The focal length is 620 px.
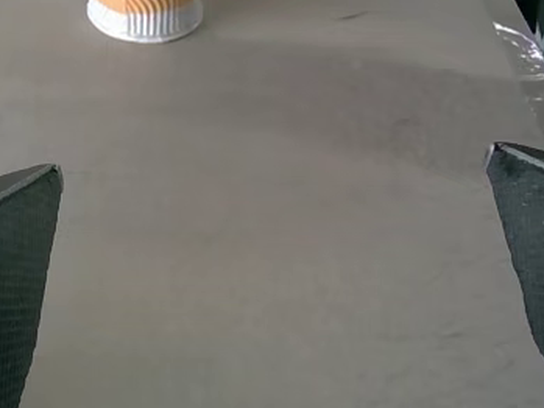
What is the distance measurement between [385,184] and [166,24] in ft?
0.532

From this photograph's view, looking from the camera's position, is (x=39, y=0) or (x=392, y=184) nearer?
(x=392, y=184)

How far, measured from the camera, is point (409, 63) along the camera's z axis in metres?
0.363

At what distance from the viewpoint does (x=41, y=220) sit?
92 millimetres

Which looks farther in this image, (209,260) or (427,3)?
(427,3)

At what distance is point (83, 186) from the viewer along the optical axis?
0.274 m

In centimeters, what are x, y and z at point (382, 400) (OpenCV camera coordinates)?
(3.7, 6.7, 21.9)

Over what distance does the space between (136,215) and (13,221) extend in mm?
186

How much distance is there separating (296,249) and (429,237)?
5.8 cm

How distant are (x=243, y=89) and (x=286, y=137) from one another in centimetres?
4.3

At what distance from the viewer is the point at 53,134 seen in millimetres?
295

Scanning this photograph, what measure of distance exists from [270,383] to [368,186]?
110mm

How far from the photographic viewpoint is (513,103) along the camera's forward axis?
0.341 meters

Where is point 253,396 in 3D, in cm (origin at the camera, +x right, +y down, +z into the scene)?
(-0.7, 6.5, 21.5)

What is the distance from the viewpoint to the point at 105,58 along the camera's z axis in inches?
13.43

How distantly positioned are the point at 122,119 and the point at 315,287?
13.3cm

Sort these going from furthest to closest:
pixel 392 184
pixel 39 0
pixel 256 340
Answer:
pixel 39 0 → pixel 392 184 → pixel 256 340

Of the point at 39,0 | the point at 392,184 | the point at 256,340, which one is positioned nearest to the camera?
the point at 256,340

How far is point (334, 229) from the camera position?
0.885 feet

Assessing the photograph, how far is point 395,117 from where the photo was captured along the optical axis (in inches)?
12.87

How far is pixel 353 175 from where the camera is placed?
0.965ft

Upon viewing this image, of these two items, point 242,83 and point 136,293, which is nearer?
point 136,293

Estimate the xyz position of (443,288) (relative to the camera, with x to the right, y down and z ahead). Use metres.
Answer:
(0.067, 0.033, 0.252)
